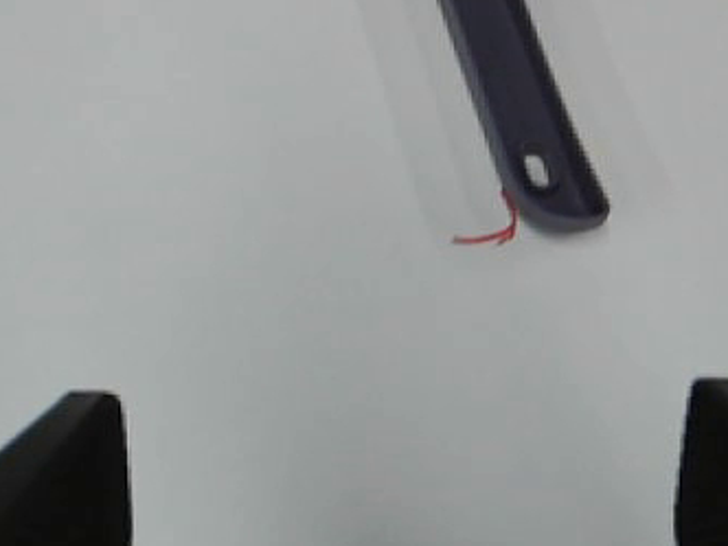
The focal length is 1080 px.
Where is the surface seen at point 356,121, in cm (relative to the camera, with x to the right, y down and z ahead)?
(-0.3, -5.6, 39.7)

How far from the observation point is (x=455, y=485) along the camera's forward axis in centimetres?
34.7

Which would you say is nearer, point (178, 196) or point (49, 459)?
point (49, 459)

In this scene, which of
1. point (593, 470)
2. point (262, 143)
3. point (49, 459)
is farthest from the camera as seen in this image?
point (262, 143)

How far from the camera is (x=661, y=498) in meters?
0.339

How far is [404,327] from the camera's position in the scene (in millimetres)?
367

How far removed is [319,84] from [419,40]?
0.042 metres

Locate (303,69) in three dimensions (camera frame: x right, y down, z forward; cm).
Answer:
(-2.3, -7.8, 40.8)

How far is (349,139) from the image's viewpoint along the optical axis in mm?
395

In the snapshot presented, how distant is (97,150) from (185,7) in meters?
0.068

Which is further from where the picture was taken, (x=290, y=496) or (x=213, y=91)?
(x=213, y=91)

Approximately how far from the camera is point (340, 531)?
34.5 centimetres

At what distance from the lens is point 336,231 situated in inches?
15.05

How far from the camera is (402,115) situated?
39.7 cm

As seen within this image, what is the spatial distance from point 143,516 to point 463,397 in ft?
0.353

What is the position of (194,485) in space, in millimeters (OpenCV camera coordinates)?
(-54, 67, 354)

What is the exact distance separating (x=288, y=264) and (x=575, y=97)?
122 mm

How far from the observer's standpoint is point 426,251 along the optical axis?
37.6cm

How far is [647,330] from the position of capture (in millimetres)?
360

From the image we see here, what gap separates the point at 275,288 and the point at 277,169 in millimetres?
46

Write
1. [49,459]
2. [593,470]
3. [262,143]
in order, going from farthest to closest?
[262,143] → [593,470] → [49,459]

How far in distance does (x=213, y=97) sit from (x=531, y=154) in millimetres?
122

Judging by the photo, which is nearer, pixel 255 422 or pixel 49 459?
pixel 49 459
